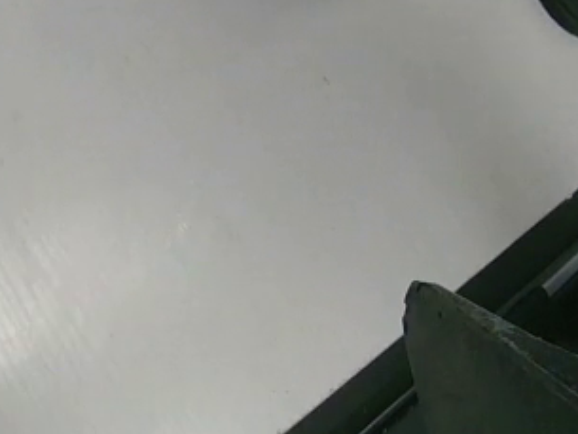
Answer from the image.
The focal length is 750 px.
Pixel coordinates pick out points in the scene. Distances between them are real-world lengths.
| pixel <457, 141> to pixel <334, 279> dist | 16 cm. |
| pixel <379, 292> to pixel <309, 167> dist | 9 cm. |
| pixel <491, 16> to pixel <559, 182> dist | 14 cm. |
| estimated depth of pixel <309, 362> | 45 cm. |
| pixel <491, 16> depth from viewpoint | 61 cm. |
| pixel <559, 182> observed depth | 61 cm. |
